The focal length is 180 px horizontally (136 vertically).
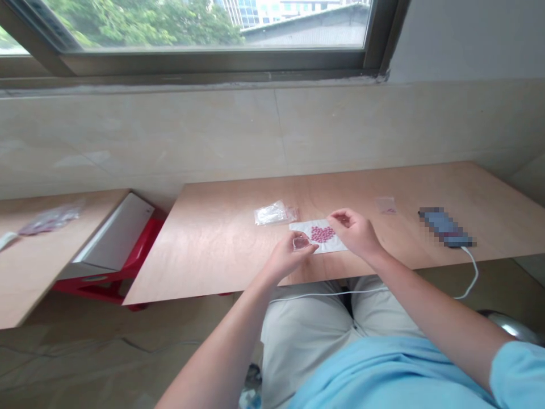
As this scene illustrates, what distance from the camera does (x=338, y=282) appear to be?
0.550 m

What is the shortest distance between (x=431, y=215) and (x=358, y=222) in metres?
0.370

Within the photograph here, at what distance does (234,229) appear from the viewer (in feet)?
1.924

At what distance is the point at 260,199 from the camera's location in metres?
0.673

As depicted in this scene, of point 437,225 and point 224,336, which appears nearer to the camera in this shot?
point 224,336

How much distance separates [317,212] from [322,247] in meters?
0.157

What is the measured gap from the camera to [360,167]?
698 millimetres

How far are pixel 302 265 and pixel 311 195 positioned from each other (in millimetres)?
322

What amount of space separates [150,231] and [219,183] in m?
0.370

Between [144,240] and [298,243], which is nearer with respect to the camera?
[298,243]

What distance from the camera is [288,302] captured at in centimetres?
43.3

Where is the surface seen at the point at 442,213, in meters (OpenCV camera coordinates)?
(0.535, 0.038, 0.486)

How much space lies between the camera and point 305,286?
46.6cm

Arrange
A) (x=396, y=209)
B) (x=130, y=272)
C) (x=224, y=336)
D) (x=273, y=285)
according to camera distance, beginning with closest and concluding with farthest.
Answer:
1. (x=224, y=336)
2. (x=273, y=285)
3. (x=396, y=209)
4. (x=130, y=272)

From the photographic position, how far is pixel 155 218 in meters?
0.902

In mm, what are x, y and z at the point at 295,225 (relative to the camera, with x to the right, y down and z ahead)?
(72, 85, 554)

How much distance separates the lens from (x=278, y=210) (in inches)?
22.85

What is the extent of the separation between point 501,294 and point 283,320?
1163mm

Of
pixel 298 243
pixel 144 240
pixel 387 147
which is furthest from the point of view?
pixel 144 240

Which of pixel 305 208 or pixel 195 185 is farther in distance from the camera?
pixel 195 185

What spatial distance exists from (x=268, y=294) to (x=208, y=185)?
575 mm

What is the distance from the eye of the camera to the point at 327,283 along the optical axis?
502 mm

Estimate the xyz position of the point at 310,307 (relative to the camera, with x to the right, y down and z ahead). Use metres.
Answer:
(0.086, 0.308, 0.402)
